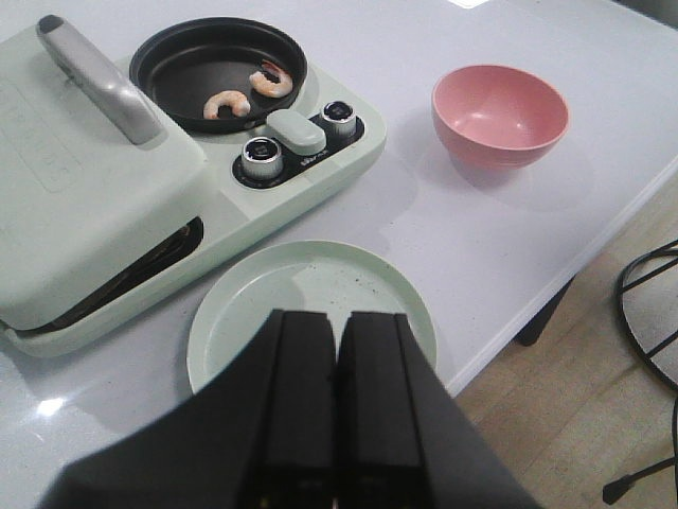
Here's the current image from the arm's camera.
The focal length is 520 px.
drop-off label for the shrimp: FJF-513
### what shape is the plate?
The plate is round.

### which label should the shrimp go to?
The shrimp should go to FJF-513.

### please estimate depth for the spot at (287,173)
Around 0.438 m

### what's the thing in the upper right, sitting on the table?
It's a pink bowl.

### Estimate depth: the pan at (217,66).
Around 0.549 m

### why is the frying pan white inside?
It isn't, the pan is black.

